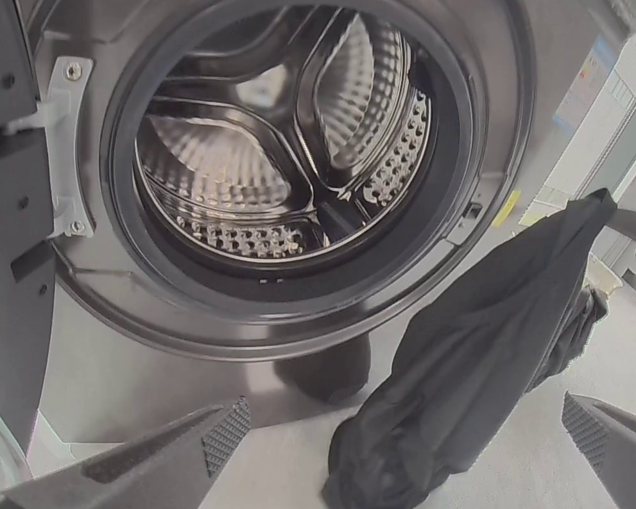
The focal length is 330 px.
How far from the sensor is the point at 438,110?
0.944 ft

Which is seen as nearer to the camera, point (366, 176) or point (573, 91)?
point (573, 91)

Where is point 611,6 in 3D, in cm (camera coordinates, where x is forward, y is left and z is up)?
(19.4, -27.9, 25.3)

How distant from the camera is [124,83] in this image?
183mm

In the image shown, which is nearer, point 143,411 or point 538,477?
point 143,411

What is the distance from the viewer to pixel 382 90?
543 millimetres

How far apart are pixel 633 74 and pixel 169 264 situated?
6.629 feet

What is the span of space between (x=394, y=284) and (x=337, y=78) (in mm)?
343

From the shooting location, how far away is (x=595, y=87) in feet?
0.877

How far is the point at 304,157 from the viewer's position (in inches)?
22.64

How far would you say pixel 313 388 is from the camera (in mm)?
499

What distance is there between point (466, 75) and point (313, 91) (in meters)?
0.300

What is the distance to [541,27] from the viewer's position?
208 mm

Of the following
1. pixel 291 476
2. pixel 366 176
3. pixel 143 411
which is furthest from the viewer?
pixel 366 176

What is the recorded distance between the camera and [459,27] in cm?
20.9

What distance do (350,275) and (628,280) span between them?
244.9 cm

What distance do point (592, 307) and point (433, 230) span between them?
554mm

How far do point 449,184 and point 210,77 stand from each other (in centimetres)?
36.2

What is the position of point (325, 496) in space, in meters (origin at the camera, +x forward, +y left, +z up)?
(0.484, 0.005, -0.394)

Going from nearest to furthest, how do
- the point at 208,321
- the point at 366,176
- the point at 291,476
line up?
the point at 208,321 < the point at 291,476 < the point at 366,176

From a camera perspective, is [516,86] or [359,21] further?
[359,21]

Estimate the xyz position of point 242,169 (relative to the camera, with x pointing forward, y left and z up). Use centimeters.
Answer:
(55.2, 12.8, 13.8)

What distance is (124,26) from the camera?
16.3cm
